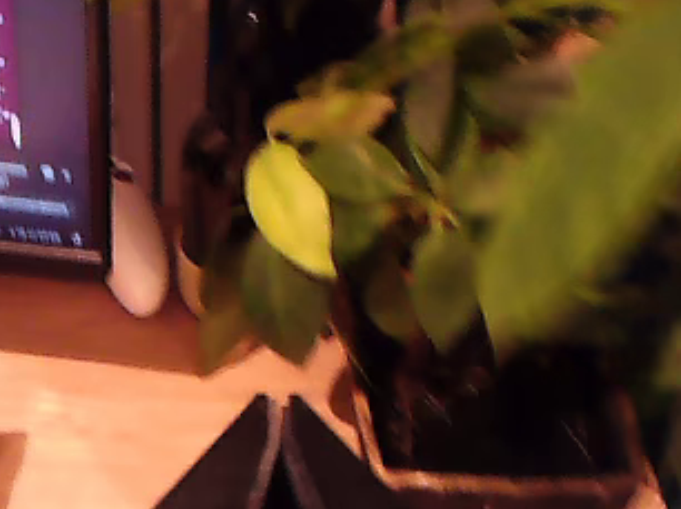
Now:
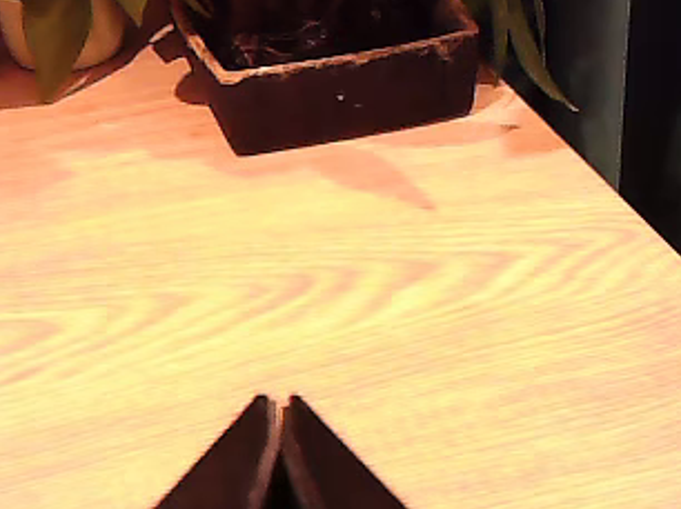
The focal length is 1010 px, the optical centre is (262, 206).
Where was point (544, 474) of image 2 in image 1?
out of view
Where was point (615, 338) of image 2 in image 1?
out of view
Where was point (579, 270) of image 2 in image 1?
out of view
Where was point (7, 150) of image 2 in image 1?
[160, 442]
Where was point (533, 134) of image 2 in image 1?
out of view
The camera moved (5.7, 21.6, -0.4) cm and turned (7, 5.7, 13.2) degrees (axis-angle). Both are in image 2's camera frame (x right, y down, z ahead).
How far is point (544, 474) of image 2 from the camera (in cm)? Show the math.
In image 1: out of view, so can't triangulate
Depth ≈ 29.0 cm
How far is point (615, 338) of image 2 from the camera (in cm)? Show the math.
In image 1: out of view, so can't triangulate
Depth ≈ 33.6 cm
